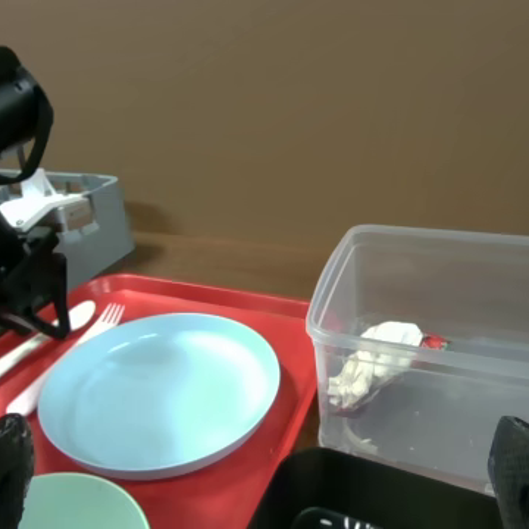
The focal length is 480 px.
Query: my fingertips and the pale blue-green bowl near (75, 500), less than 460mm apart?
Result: yes
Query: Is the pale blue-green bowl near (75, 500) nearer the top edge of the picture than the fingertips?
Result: no
